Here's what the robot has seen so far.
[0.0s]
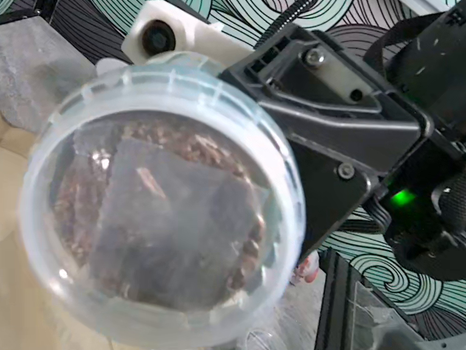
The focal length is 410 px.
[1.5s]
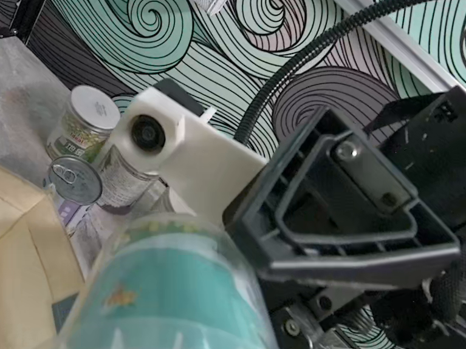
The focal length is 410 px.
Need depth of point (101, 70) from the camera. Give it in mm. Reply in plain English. Point (101, 70) sits about 758 millimetres away.
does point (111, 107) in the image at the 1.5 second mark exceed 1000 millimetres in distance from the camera No
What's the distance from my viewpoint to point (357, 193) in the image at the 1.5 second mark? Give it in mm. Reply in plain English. About 159 millimetres.
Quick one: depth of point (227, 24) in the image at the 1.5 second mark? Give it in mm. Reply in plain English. Looks like 676 millimetres.
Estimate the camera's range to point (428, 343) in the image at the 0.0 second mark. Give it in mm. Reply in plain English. Close to 530 millimetres.
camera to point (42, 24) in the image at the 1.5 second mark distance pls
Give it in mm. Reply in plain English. Depth: 746 millimetres.
